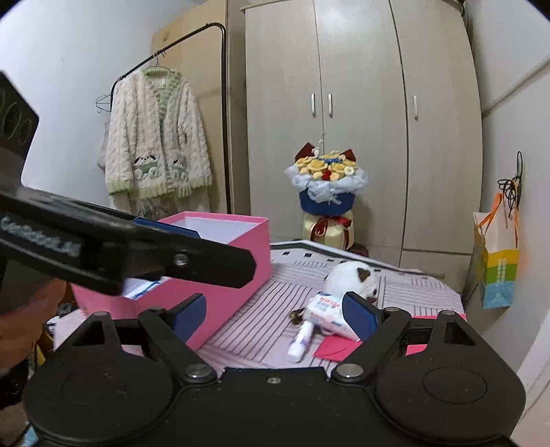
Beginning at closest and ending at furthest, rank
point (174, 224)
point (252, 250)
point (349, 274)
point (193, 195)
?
1. point (349, 274)
2. point (252, 250)
3. point (174, 224)
4. point (193, 195)

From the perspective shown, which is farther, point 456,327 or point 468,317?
point 468,317

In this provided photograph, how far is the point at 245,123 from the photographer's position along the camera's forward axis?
1.344m

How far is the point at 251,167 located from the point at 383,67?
0.751 metres

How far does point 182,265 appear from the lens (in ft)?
0.314

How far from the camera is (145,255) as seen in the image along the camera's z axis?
3.04 inches

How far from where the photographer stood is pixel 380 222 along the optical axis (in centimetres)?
101.7

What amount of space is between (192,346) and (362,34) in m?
1.214

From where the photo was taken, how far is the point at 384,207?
38.99 inches

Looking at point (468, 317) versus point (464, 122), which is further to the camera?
point (468, 317)

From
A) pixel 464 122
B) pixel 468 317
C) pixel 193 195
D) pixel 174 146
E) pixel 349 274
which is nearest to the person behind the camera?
pixel 349 274

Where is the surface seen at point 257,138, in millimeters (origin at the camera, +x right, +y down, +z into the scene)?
(-72, -455, 1106)

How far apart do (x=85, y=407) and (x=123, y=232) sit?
5.0cm

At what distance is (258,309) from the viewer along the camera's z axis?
0.386 metres

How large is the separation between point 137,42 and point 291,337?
2112 mm

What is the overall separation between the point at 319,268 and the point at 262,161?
29.90 inches

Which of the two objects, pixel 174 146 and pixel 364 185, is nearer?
pixel 364 185

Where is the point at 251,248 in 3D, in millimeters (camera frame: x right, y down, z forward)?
(-33, 14, 395)

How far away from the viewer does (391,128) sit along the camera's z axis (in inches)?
34.74

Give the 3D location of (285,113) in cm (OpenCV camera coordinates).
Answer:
(5.1, -54.5, 102.5)

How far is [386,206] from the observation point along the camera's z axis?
0.986 metres

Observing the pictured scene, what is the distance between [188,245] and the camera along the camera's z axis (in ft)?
0.316

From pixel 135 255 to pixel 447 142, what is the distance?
1114 mm
